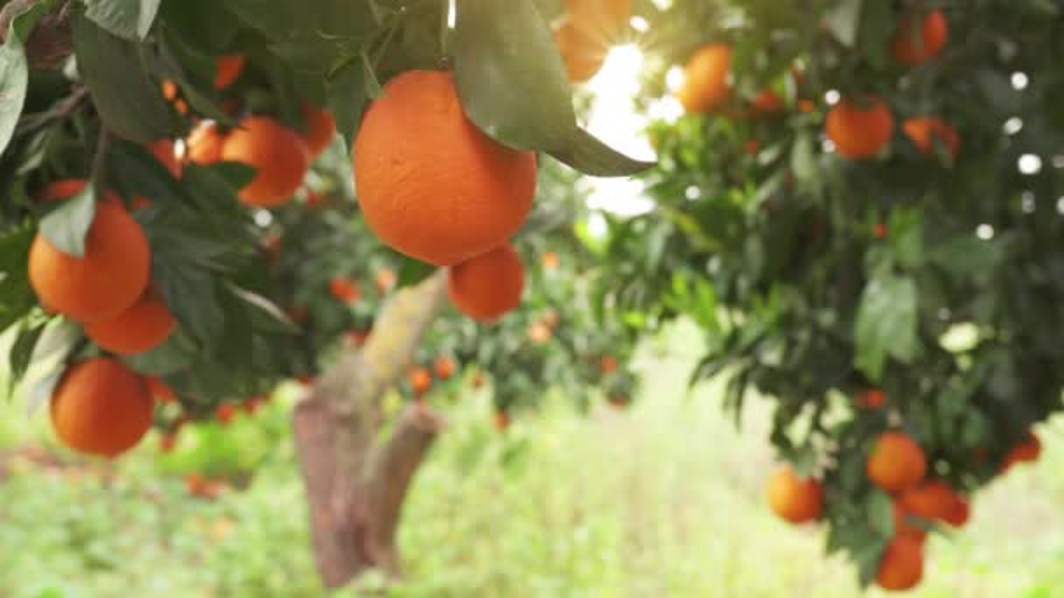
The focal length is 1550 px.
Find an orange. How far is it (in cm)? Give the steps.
Position in the image: (438, 173)
Endpoints: (380, 98), (494, 247)
Size in pixels = √((494 − 380)² + (247 − 98)²) = 188 px
Actual size ≈ 8.7 cm
Distance from the camera = focal length × actual size ÷ size in pixels = 1550 × 8.7 ÷ 188 = 71.7 cm
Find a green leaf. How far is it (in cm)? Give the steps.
Position in the image: (121, 84)
Endpoints: (72, 14), (158, 139)
Size in pixels = √((158 − 72)² + (139 − 14)²) = 152 px
Actual size ≈ 7.9 cm
Distance from the camera = focal length × actual size ÷ size in pixels = 1550 × 7.9 ÷ 152 = 80.6 cm
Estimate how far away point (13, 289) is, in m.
0.91
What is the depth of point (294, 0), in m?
0.72
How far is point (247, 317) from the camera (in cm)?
98.2
